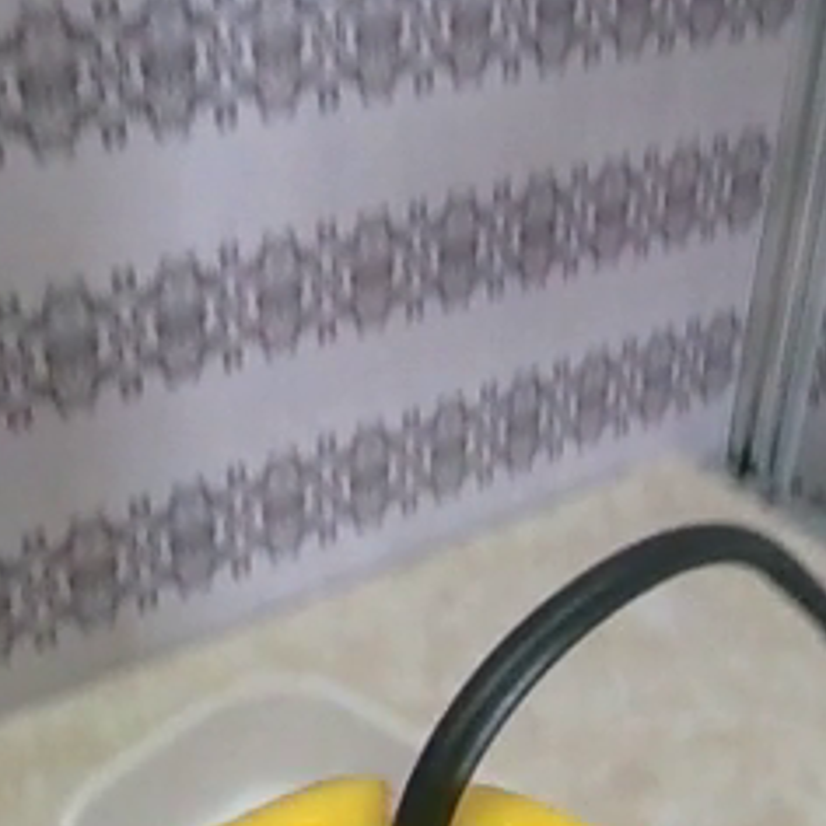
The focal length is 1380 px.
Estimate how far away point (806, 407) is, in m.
1.00
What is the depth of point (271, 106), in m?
0.69
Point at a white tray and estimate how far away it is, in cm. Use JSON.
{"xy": [253, 747], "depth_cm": 66.8}
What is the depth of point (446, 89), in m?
0.75
